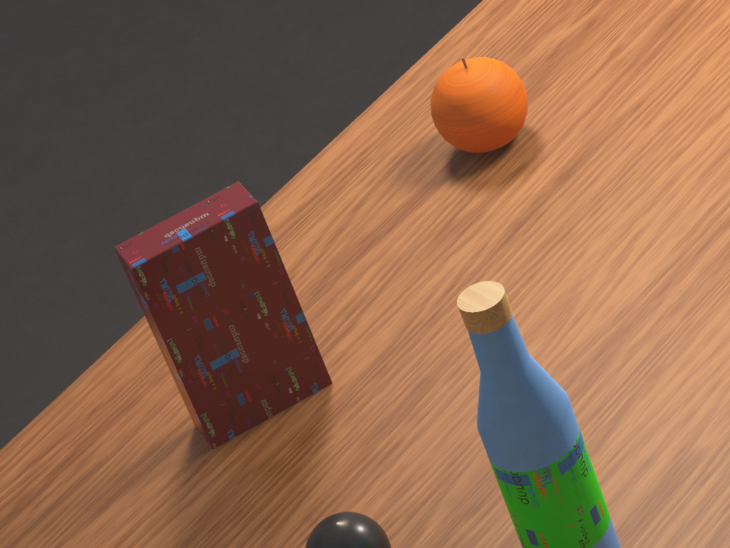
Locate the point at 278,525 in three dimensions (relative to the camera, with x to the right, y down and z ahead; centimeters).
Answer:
(-6.1, 17.7, 187.3)

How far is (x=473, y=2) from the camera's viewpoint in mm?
4049

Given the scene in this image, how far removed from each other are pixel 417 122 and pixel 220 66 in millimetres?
1918

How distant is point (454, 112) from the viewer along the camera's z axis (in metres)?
2.14

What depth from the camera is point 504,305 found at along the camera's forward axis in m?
1.60

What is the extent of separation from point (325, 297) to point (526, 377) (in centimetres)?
47.4

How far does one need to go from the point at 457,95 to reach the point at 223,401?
347 mm

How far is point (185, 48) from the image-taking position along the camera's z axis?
4222mm

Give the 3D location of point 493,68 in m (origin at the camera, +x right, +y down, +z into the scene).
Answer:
(0.103, -0.166, 2.145)

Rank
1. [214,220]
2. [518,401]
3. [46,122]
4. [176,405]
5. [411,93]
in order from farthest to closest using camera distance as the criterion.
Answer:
1. [46,122]
2. [411,93]
3. [176,405]
4. [214,220]
5. [518,401]

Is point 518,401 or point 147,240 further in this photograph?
point 147,240

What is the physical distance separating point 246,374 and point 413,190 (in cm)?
28.6

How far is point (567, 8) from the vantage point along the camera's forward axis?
2323 millimetres

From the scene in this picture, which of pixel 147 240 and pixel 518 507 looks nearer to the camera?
pixel 518 507

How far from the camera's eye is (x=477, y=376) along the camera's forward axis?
1.94 meters

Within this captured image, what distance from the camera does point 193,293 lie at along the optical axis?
190.5cm

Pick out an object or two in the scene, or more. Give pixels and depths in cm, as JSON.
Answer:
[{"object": "bottle", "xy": [531, 434], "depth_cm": 163.4}]

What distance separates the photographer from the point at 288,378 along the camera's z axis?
1.97 metres
